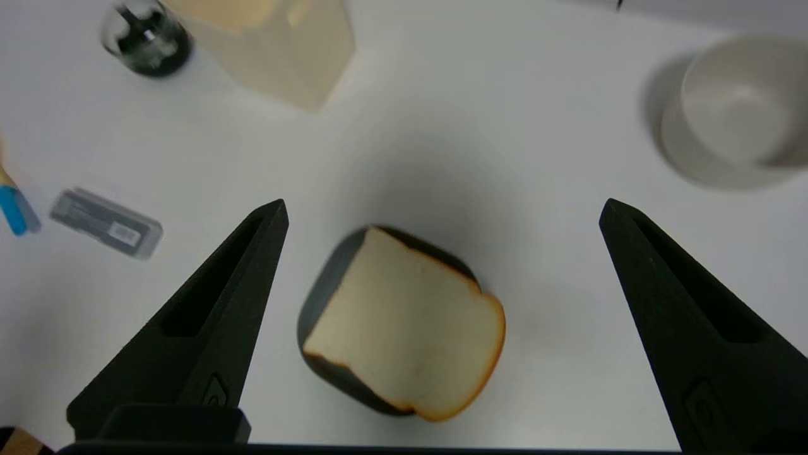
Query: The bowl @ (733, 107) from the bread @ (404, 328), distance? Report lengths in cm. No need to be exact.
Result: It's about 33 centimeters.
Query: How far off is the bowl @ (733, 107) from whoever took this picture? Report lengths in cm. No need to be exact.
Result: 34 centimeters, roughly.
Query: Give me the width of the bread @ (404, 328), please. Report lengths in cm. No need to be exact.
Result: The bread @ (404, 328): about 13 centimeters.
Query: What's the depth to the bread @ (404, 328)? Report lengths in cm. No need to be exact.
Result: The camera is 30 centimeters from the bread @ (404, 328).
